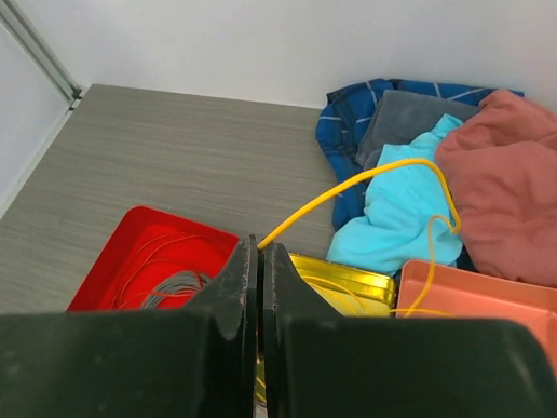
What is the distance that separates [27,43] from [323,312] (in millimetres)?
837

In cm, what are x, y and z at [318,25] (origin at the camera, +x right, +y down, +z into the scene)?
(5.3, -24.0, 54.6)

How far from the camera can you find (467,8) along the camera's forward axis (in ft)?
1.535

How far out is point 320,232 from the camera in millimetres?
578

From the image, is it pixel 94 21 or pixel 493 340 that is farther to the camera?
pixel 94 21

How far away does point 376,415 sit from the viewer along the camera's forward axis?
0.105ft

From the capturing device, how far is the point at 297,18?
0.547 m

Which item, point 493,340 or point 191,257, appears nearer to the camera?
point 493,340

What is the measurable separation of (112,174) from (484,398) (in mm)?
719

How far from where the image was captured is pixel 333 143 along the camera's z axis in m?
0.588

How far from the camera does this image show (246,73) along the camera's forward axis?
664 millimetres

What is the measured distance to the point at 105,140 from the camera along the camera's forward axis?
0.727 metres

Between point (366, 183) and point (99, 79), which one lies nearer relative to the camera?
point (366, 183)

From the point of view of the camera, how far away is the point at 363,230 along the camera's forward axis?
50.3 centimetres

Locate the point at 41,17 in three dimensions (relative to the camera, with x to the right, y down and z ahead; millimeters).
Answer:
(-398, -321, 689)

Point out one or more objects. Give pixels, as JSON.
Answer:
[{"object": "single yellow cable", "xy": [354, 180]}]

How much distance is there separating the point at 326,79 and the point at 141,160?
1.064ft

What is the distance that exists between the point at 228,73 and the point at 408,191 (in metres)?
0.352
